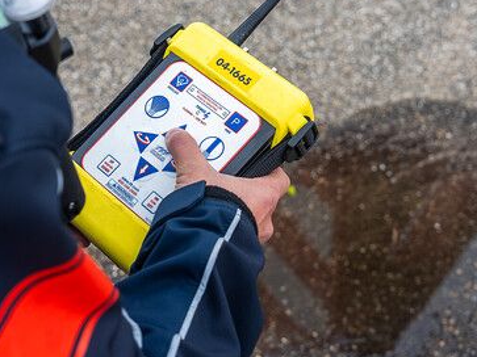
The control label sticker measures 10.1 cm across.
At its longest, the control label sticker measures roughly 14.7 cm.
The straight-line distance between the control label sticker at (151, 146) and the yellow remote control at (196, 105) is 6.2 cm.
